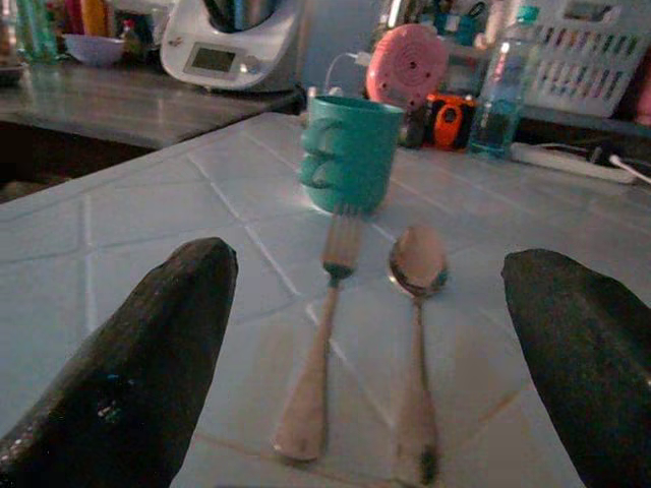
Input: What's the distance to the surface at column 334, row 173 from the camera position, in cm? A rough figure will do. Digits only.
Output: 32
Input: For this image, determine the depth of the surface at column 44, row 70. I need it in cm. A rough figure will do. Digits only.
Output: 86
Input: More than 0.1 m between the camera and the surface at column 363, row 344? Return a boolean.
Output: true
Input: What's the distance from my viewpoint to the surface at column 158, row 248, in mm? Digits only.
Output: 246
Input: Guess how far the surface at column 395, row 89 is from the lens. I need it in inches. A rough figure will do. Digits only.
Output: 27
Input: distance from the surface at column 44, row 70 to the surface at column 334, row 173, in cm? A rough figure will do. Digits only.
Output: 86
